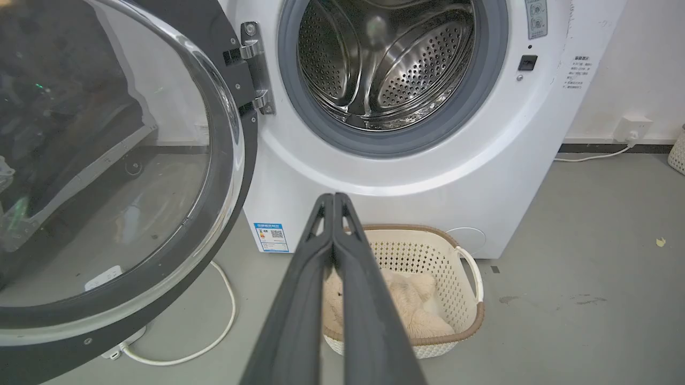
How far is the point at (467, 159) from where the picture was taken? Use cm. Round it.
48 cm
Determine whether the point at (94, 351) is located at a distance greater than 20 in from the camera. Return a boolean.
false
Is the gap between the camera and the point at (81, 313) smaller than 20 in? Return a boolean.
true
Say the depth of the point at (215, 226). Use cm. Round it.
31 cm
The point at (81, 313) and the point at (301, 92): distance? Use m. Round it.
0.38 m
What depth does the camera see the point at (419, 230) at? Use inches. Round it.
22 in
